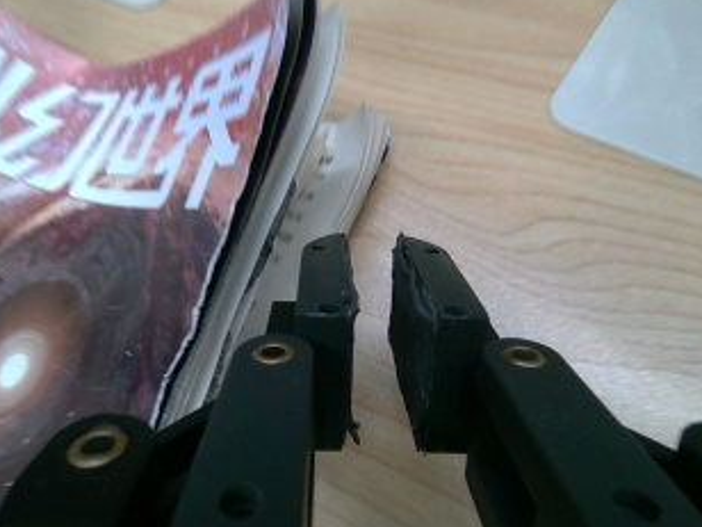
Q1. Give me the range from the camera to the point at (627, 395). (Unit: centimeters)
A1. Somewhere near 11.4 cm.

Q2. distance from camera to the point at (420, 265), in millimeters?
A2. I'd estimate 91 mm.

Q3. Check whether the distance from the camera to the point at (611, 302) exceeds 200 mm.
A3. nope

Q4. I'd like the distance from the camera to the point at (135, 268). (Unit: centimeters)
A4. I'd estimate 13.5 cm.

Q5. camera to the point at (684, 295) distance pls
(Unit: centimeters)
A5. Somewhere near 12.3 cm.

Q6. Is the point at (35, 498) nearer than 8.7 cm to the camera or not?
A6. yep

